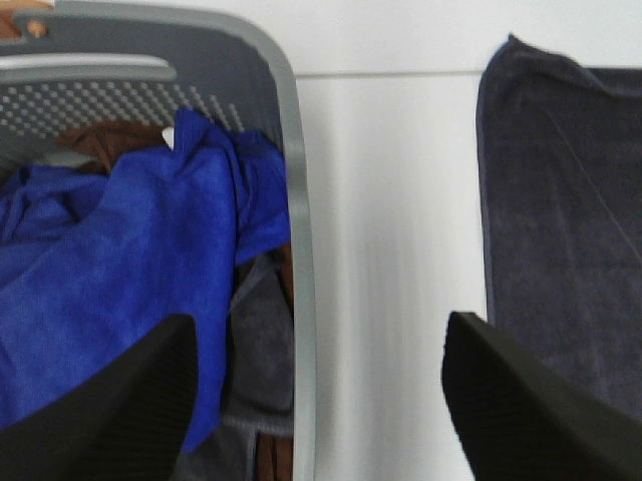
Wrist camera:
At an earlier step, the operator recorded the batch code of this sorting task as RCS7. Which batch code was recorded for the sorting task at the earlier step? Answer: RCS7
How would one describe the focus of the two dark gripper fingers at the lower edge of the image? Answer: Blurred and out of focus
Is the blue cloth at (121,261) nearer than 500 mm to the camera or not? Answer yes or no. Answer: Yes
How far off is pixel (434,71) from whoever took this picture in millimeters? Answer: 443 mm
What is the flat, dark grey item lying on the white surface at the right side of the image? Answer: It is a piece of cloth.
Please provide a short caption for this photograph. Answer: A grey bin filled with blue, brown and dark fabric stands beside a dark grey cloth on a white surface.
